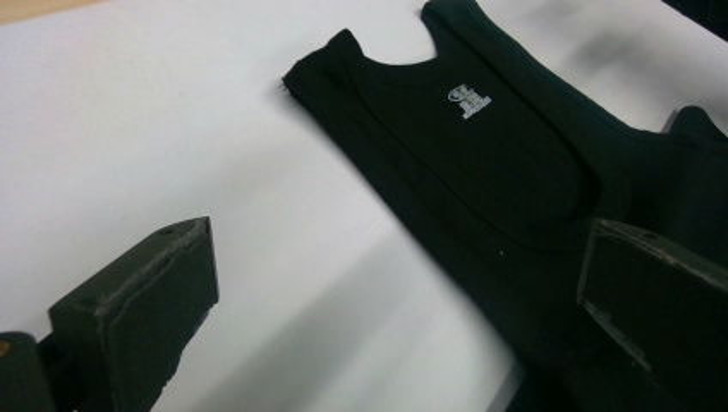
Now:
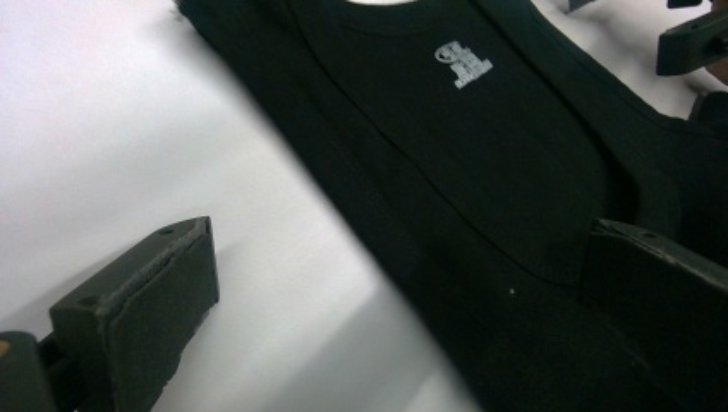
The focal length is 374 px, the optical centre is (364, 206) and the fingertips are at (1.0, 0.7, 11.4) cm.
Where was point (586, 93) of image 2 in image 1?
[568, 116]
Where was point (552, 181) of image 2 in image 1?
[535, 181]
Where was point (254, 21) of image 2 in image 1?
[327, 86]
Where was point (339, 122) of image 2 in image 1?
[383, 148]
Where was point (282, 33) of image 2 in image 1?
[344, 92]
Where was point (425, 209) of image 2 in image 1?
[442, 201]
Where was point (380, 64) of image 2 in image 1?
[408, 106]
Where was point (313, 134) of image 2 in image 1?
[368, 156]
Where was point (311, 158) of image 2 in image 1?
[368, 172]
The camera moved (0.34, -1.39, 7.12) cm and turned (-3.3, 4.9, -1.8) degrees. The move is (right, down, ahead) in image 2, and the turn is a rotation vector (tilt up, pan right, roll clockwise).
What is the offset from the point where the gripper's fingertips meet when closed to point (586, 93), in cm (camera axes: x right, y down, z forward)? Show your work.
Match in image 1: (568, 116)
Lens distortion: small
Corrected for the turn = (568, 116) rotated by (3.3, -4.9, 1.8) degrees = (534, 103)
Parallax in x = 534 - 586 = -52 px
Pixels from centre = 534 - 364 = 170 px
Depth = (focal length × move right - pixels from centre × move ahead) / parallax = (374 × 0.34 - 170 × 7.12) / (-52) = (127.16 - 1210.4) / (-52) = -1083.24 / (-52) = 20.8 cm
Right of the camera ≈ 12.5 cm
Down from the camera ≈ -6.3 cm
From the fingertips = (right, down, depth) - fingertips = (12.5, -6.3, 20.8) - (1.0, 0.7, 11.4) = (11.5, -7.0, 9.4) cm
Would the fingertips close on that exact spot? no
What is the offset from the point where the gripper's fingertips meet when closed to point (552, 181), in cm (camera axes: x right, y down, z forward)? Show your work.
Match in image 1: (535, 181)
Lens distortion: small
Corrected for the turn = (535, 181) rotated by (3.3, -4.9, 1.8) degrees = (499, 165)
Parallax in x = 499 - 552 = -53 px
Pixels from centre = 499 - 364 = 135 px
Depth = (focal length × move right - pixels from centre × move ahead) / parallax = (374 × 0.34 - 135 × 7.12) / (-53) = (127.16 - 961.2) / (-53) = -834.04 / (-53) = 15.7 cm
Right of the camera = (x - centre x) × depth / focal length = (552 - 364) × 15.7 / 374 = 7.9 cm
Down from the camera = (y - centre y) × depth / focal length = (181 - 206) × 15.7 / 374 = -1.0 cm
From the fingertips = (right, down, depth) - fingertips = (7.9, -1.0, 15.7) - (1.0, 0.7, 11.4) = (6.9, -1.7, 4.3) cm
Would the fingertips close on that exact spot? no
